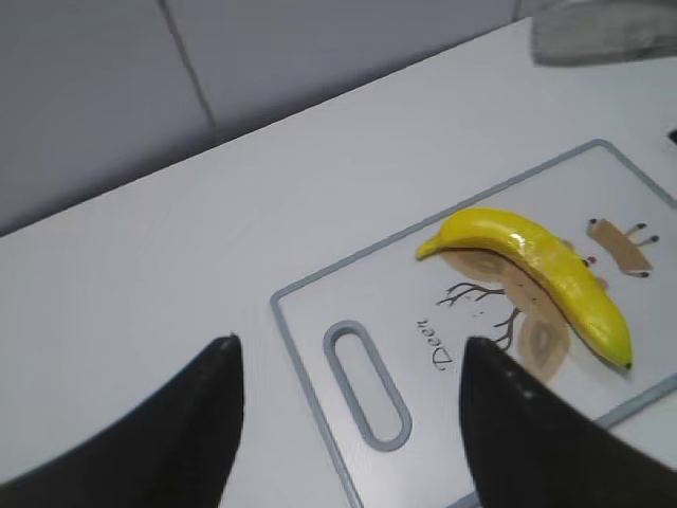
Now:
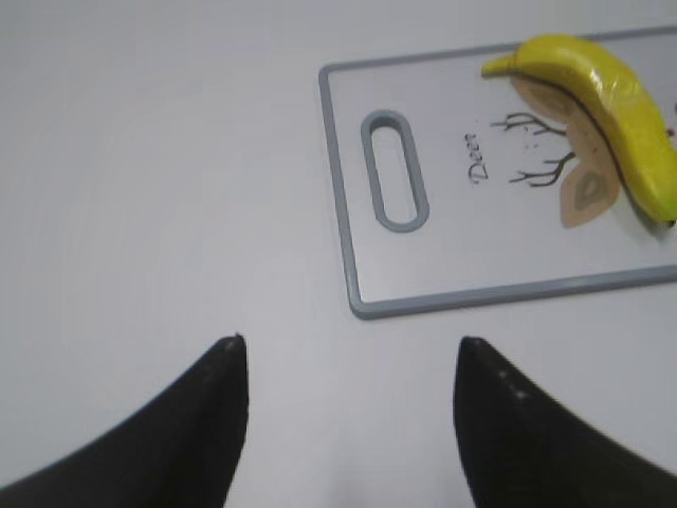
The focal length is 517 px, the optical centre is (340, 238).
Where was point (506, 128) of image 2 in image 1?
[450, 303]
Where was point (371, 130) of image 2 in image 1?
[333, 344]
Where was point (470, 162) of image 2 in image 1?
[431, 349]
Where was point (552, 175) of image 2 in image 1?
[506, 337]
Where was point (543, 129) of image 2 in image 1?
[483, 294]
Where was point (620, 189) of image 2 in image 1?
[569, 331]
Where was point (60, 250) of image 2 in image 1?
out of view
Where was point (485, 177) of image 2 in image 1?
[448, 361]
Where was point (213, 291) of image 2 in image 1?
out of view
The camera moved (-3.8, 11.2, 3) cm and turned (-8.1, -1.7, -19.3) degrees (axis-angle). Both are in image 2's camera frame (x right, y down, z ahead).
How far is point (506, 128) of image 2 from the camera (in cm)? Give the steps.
In image 1: (450, 303)
Lens distortion: small
Without the rotation = (450, 303) rotated by (8.1, 1.7, 19.3) degrees = (449, 266)
Parallax in y = 266 - 128 = 138 px
Pixels from centre = 266 - 238 = 28 px
Depth = (focal length · move down - pixels from centre · move ahead) / parallax = (517 · 11.2 - 28 · 3) / 138 = (5790.4 - 84) / 138 = 5706.4 / 138 = 41.4 cm
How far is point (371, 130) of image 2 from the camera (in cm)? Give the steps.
In image 1: (333, 344)
Lens distortion: small
Without the rotation = (333, 344) rotated by (8.1, 1.7, 19.3) degrees = (326, 265)
Parallax in y = 265 - 130 = 135 px
Pixels from centre = 265 - 238 = 27 px
Depth = (focal length · move down - pixels from centre · move ahead) / parallax = (517 · 11.2 - 27 · 3) / 135 = (5790.4 - 81) / 135 = 5709.4 / 135 = 42.3 cm
